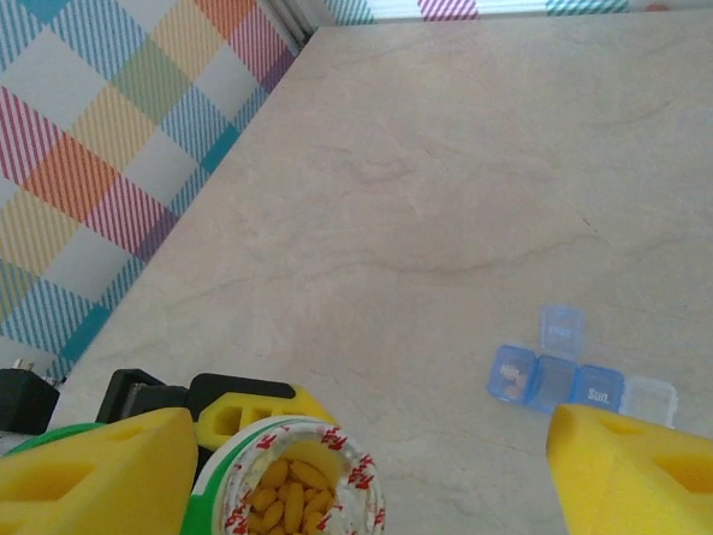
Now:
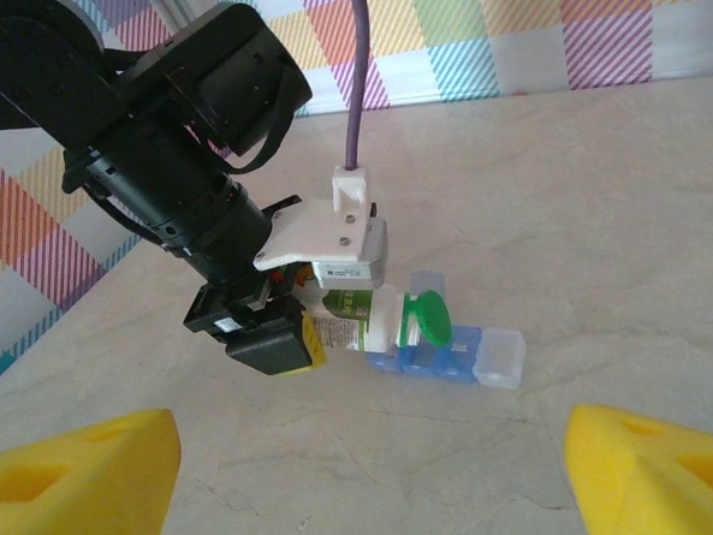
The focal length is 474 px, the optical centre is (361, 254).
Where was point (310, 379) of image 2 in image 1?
[421, 393]
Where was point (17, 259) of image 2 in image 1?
[87, 215]
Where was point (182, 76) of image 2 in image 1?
moved
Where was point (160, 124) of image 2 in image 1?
moved
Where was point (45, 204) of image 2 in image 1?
[103, 153]
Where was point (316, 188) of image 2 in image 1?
[399, 133]
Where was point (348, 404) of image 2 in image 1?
[466, 430]
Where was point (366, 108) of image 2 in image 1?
[446, 16]
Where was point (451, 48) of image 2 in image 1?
out of view
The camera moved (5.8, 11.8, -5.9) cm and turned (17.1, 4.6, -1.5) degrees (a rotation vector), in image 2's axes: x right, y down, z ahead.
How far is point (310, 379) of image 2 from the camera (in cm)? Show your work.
Match in image 1: (421, 393)
Lens distortion: small
With the camera's turn undone = (421, 393) rotated by (-17.1, -4.6, 1.5) degrees = (382, 567)
Disparity in y = 567 - 379 = 188 px
Pixels from centre = 567 - 254 = 313 px
Depth = (focal length * move down - pixels from centre * move ahead) / disparity = (474 * 11.8 - 313 * (-5.9)) / 188 = (5593.2 - (-1846.7)) / 188 = 7439.9 / 188 = 39.6 cm
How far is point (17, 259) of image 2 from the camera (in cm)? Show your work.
Match in image 1: (87, 215)
Lens distortion: small
With the camera's turn undone = (87, 215) rotated by (-17.1, -4.6, 1.5) degrees = (27, 352)
Disparity in y = 352 - 259 = 93 px
Pixels from centre = 352 - 254 = 98 px
Depth = (focal length * move down - pixels from centre * move ahead) / disparity = (474 * 11.8 - 98 * (-5.9)) / 93 = (5593.2 - (-578.2)) / 93 = 6171.4 / 93 = 66.4 cm
